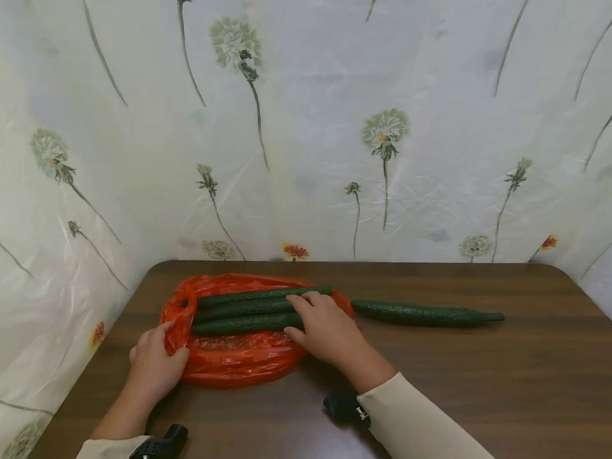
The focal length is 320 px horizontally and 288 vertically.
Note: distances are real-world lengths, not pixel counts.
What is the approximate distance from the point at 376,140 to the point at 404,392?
45.1cm

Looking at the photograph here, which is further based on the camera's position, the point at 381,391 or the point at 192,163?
the point at 192,163

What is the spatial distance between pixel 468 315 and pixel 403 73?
49.7 centimetres

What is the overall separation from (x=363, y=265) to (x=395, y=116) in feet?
1.299

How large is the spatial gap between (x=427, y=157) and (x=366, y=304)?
13.13 inches

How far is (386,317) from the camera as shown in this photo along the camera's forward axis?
61.0 centimetres

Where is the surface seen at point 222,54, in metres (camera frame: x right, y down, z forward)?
(-0.127, -0.294, 0.481)

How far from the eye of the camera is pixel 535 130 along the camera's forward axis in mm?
556

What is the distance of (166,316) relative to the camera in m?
0.618

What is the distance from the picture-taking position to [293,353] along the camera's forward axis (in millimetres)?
549

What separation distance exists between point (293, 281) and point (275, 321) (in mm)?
128

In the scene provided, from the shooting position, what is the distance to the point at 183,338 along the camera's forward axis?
22.75 inches

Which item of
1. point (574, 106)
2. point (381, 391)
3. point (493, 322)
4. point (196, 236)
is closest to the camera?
point (381, 391)

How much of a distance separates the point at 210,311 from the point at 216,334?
0.183 feet

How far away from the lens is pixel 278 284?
67.4 cm

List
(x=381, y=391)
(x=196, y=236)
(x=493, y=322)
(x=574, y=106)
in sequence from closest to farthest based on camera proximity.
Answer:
1. (x=381, y=391)
2. (x=574, y=106)
3. (x=493, y=322)
4. (x=196, y=236)

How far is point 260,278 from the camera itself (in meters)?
0.692

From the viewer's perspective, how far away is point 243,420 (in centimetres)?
47.7

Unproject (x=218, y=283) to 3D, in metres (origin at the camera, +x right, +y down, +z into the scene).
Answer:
(-0.187, 0.127, 0.672)

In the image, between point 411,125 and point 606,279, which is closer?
point 411,125

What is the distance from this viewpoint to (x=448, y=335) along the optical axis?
23.42 inches

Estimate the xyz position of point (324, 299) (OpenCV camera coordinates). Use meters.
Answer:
(0.031, 0.134, 0.545)

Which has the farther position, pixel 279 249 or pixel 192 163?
pixel 279 249
